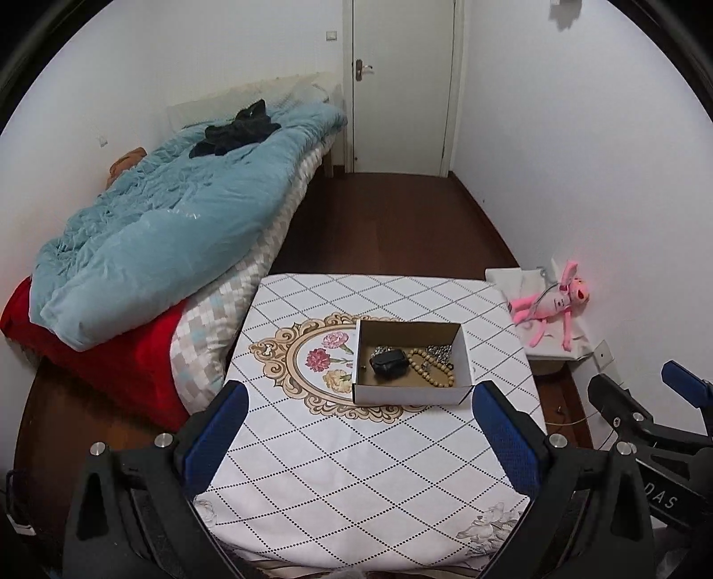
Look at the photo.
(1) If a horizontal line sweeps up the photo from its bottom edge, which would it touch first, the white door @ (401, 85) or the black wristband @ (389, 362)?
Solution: the black wristband
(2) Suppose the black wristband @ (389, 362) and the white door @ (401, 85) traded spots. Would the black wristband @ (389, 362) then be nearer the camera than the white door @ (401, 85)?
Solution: no
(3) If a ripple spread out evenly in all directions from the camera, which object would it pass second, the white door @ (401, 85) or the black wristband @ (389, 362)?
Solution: the white door
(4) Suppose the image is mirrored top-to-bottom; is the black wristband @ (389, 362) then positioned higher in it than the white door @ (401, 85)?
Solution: yes
